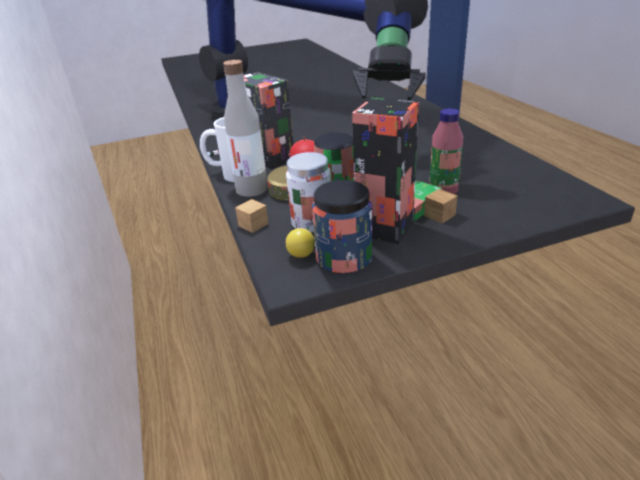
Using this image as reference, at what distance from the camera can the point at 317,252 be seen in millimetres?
693

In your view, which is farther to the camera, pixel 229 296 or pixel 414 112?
pixel 229 296

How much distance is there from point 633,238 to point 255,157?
7.030ft

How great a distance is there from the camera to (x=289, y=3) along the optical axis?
100.1 centimetres

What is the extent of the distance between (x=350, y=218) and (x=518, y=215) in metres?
0.319

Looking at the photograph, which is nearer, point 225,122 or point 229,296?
point 225,122

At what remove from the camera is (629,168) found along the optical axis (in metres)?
2.909

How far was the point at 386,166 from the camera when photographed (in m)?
0.683

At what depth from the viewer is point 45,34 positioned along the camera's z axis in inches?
65.17

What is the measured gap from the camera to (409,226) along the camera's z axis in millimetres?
774

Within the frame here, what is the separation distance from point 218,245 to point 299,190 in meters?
1.811

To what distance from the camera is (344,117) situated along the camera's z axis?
123.2 cm

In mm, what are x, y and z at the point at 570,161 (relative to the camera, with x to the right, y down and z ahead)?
(1542, -483, 3036)

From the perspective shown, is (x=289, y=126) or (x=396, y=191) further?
(x=289, y=126)

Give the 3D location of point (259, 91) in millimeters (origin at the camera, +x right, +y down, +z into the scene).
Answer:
(-112, -276, 916)

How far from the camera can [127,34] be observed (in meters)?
3.506

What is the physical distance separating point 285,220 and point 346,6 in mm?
440
